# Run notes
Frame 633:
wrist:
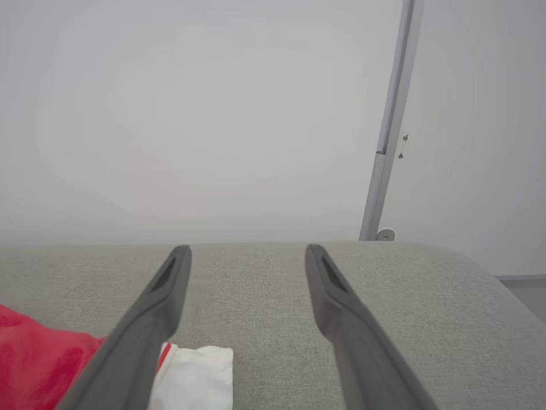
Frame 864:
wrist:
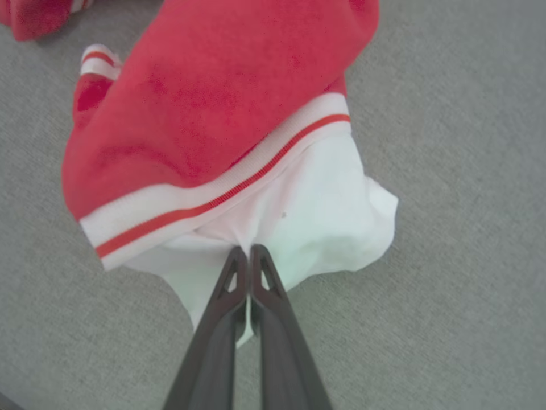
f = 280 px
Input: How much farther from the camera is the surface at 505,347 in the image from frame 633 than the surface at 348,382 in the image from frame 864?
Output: 5.1 inches
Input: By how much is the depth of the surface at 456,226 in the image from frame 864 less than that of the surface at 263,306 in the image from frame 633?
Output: 5.4 inches
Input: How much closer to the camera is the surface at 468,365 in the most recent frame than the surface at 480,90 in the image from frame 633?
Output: 16.1 inches
